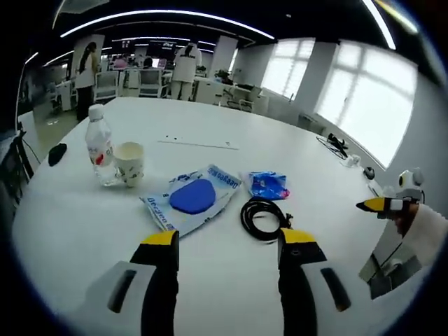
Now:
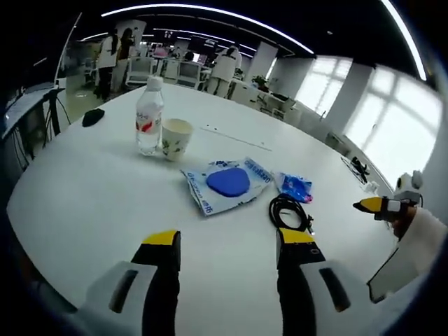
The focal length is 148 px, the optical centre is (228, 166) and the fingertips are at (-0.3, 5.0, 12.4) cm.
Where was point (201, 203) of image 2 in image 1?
[165, 228]
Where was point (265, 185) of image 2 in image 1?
[233, 191]
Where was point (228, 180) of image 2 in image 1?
[192, 196]
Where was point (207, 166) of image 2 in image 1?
[168, 185]
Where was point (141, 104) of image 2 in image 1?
[90, 137]
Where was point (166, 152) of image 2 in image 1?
[124, 179]
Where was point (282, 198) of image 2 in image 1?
[254, 201]
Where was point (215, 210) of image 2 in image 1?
[181, 232]
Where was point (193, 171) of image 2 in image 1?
[153, 194]
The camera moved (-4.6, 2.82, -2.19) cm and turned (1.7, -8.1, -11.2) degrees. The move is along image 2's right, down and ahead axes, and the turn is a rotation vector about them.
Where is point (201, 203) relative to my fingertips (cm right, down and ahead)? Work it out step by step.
In image 1: (165, 228)
Lens distortion: too large to triangulate
Depth: about 25.4 cm
Right of the camera: about -4.9 cm
Down from the camera: about 6.6 cm
From the fingertips = (right, down, depth) - fingertips = (-4.9, 6.6, 25.4) - (-0.3, 5.0, 12.4) = (-4.6, 1.6, 13.0) cm
Would closing now pinch that exact spot? no
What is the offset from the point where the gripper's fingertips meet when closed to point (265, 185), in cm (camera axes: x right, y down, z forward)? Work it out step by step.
In image 1: (233, 191)
Lens distortion: too large to triangulate
Depth: about 35.5 cm
Right of the camera: about 9.2 cm
Down from the camera: about 4.6 cm
From the fingertips = (right, down, depth) - fingertips = (9.2, 4.6, 35.5) - (-0.3, 5.0, 12.4) = (9.5, -0.4, 23.1) cm
Would closing now pinch that exact spot? no
